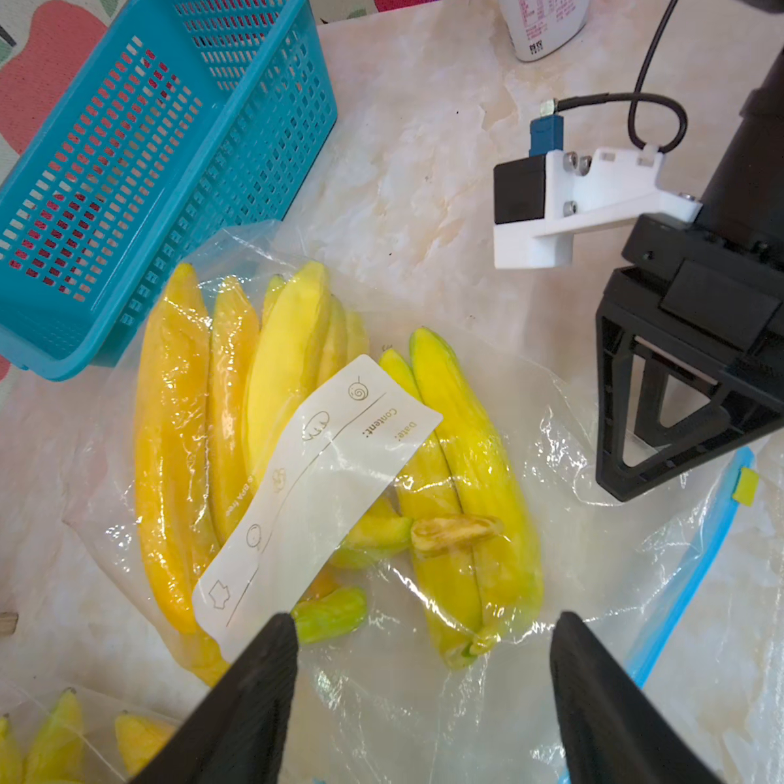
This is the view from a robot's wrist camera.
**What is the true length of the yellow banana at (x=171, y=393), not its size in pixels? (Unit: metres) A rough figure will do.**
Around 0.17 m.

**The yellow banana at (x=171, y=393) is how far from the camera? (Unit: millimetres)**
Around 224 mm.

